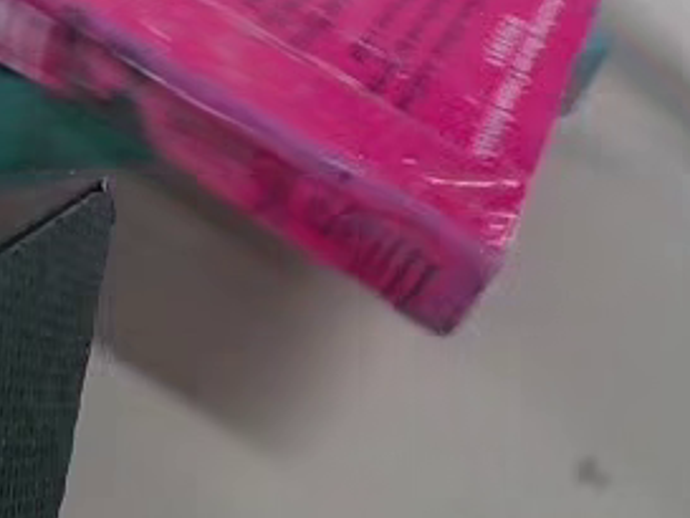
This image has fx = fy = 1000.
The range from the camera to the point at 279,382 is 227 millimetres.
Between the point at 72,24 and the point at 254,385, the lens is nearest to the point at 72,24.
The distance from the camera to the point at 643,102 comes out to 400 millimetres.
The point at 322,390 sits 231 millimetres from the camera.
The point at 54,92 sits 201 millimetres from the camera.
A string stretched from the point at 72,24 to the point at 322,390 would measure 97 millimetres.
